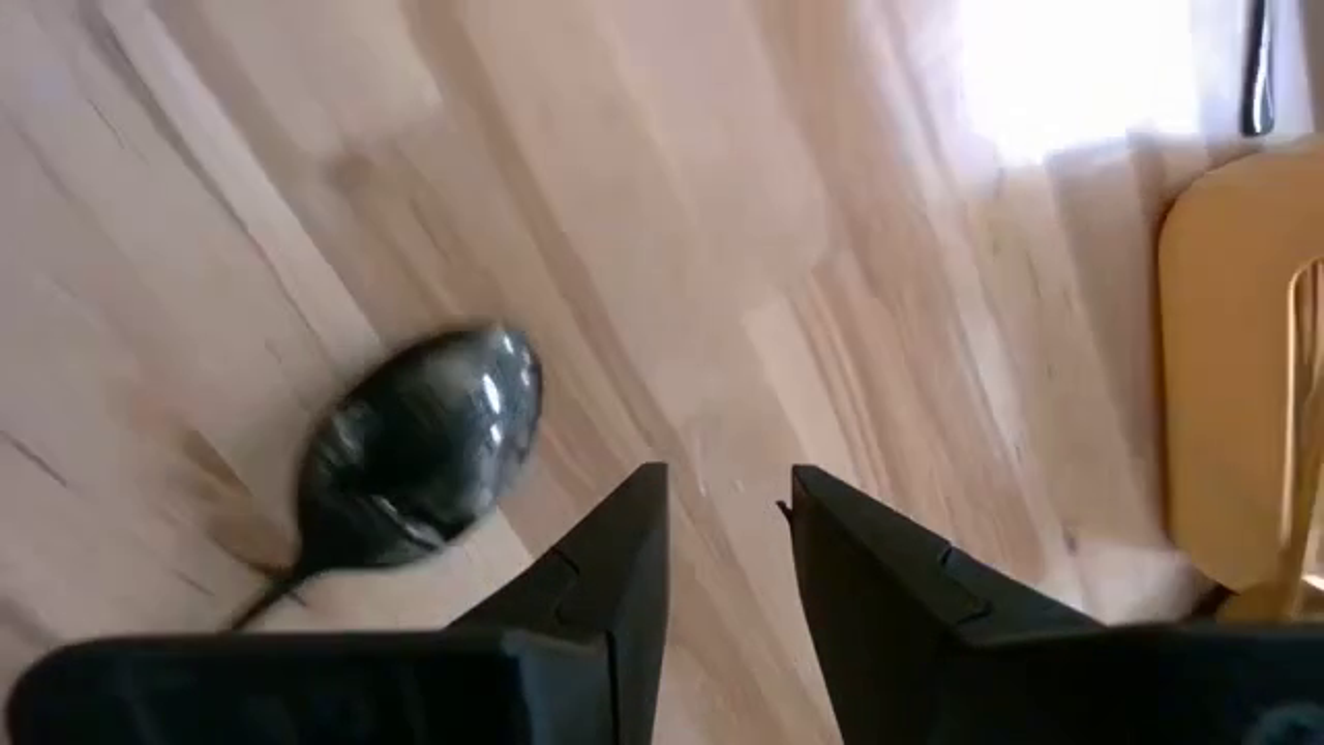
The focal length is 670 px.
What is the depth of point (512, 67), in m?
0.166
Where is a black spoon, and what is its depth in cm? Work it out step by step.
Position in the image: (420, 443)
Opposite edges: (325, 417), (433, 551)
Apparent size = sqrt((433 - 325)**2 + (551 - 417)**2) = 172 px
Real size ~ 4.2 cm
Depth = focal length * real size / apparent size = 670 * 4.2 / 172 = 16.4 cm
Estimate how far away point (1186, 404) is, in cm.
26.7
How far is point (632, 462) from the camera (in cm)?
19.5
